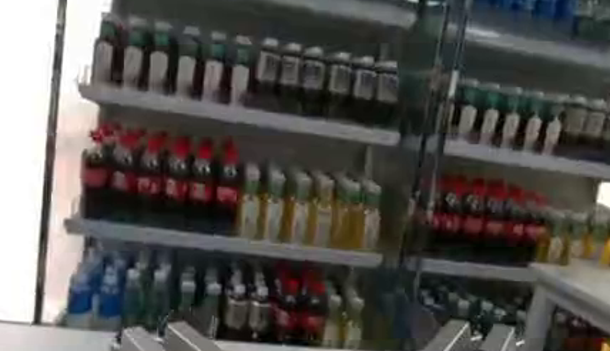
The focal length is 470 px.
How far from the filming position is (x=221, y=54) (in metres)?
1.302

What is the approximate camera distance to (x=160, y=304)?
1.285 m

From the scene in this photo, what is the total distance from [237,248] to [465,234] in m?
0.702

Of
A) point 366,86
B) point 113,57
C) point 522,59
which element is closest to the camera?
point 113,57

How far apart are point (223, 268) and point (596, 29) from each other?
141.5 centimetres

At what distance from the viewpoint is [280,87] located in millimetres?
1344

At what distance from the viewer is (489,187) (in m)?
1.578

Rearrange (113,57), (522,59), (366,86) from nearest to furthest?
(113,57) < (366,86) < (522,59)

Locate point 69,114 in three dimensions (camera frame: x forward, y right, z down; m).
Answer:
(1.577, -0.806, -0.207)

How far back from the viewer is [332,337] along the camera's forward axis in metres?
1.379

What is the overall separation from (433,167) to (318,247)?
38.9 centimetres

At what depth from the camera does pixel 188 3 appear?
4.923ft

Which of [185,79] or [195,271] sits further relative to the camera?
[195,271]

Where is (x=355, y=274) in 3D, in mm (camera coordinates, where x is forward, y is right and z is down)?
(1527, 163, 323)

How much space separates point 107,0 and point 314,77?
2.818ft

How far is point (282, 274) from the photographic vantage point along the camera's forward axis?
1.439m

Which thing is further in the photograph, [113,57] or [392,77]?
[392,77]

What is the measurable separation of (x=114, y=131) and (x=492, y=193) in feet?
3.859

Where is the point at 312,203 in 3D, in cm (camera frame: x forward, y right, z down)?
(136.3, 2.1, 8.1)

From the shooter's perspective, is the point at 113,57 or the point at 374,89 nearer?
the point at 113,57

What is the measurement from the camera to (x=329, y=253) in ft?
4.419

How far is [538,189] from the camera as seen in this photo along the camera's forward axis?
1.875m

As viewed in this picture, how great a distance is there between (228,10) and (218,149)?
470mm
